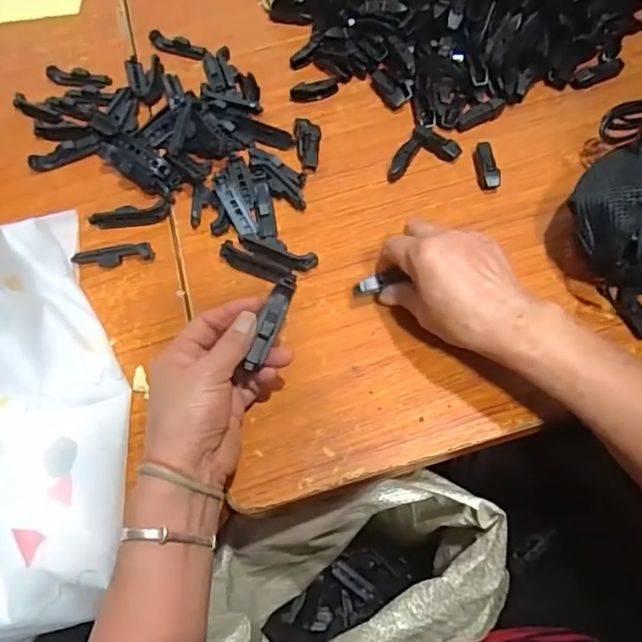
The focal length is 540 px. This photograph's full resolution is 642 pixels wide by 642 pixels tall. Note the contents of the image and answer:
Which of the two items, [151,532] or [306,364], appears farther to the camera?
[306,364]

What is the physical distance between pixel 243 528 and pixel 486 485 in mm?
233

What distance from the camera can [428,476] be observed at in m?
0.48

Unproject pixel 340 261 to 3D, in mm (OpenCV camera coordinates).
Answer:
(18, -54, 487)

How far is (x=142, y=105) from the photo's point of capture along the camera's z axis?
1.936 ft

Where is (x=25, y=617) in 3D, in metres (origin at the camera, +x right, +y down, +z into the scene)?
(-0.203, 0.204, 0.370)

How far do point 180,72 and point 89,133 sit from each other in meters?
0.13

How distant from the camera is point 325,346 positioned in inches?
17.65

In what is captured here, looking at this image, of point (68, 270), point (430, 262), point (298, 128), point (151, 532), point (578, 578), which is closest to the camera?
point (151, 532)

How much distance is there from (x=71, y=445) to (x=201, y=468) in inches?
5.80

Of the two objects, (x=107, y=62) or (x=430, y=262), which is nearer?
(x=430, y=262)

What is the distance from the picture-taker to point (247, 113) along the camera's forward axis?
568mm

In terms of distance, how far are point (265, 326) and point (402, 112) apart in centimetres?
30.7

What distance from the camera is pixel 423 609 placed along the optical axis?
0.43 meters

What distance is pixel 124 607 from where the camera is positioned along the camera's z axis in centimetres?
30.2

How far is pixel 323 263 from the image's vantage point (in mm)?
488

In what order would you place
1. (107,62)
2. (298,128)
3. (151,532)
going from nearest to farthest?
(151,532), (298,128), (107,62)

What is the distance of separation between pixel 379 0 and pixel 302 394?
42.7 centimetres

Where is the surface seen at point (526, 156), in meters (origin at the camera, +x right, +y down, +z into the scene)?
(0.201, -0.161, 0.525)

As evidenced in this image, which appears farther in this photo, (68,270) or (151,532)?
(68,270)

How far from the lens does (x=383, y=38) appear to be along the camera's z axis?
575mm

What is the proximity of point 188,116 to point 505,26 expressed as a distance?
33.4 centimetres

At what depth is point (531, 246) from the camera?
0.48 metres
